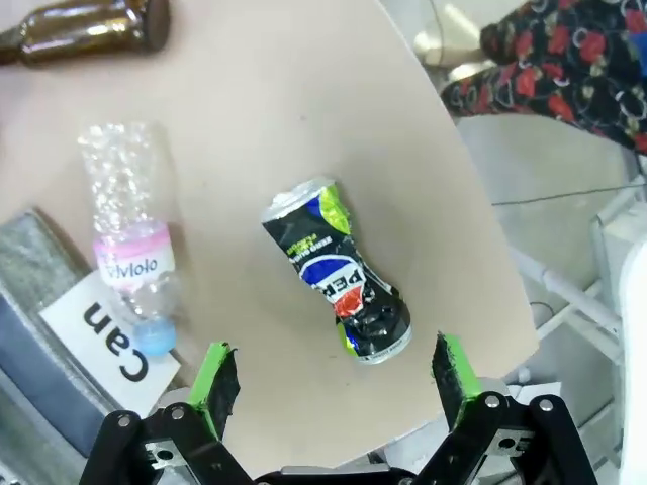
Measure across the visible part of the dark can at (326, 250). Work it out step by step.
Physical size ~ 12.9 cm
Opposite edges: (292, 191), (388, 357)
Apparent size = sqrt((388 - 292)**2 + (357 - 191)**2) = 192 px
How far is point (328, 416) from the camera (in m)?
0.32
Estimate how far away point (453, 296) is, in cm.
29.6
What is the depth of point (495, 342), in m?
0.32
